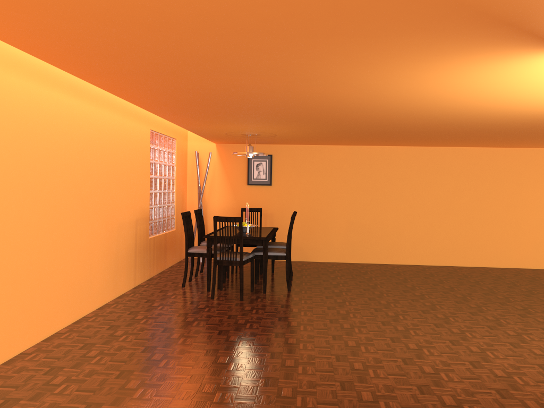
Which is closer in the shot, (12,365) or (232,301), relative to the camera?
(12,365)

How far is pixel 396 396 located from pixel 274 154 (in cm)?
483

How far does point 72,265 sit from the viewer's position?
3640 millimetres

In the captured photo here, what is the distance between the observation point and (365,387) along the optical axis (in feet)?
8.48

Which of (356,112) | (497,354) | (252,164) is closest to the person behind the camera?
(497,354)

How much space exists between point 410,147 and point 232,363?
15.9ft

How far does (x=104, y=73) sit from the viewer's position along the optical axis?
2.67m

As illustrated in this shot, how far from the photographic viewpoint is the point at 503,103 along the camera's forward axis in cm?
334

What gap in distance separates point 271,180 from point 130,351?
4.19 metres

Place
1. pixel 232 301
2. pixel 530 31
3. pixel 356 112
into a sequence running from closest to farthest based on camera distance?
1. pixel 530 31
2. pixel 356 112
3. pixel 232 301

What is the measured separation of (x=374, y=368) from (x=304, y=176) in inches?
169

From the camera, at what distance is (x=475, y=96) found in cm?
313

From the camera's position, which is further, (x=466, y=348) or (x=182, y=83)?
(x=466, y=348)

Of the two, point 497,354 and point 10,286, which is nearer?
point 10,286

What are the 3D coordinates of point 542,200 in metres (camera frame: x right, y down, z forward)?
(3.83, -0.05, 6.68)

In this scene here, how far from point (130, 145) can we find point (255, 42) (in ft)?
10.0

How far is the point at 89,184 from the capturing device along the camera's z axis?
3.89 metres

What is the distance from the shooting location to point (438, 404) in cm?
240

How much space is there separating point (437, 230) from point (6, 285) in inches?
221

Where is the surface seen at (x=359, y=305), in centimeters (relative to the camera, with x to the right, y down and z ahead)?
(81, 95, 439)

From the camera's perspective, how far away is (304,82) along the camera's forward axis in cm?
281

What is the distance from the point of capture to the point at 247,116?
4220 millimetres

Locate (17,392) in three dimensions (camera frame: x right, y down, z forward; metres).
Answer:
(-1.32, 0.97, 2.44)
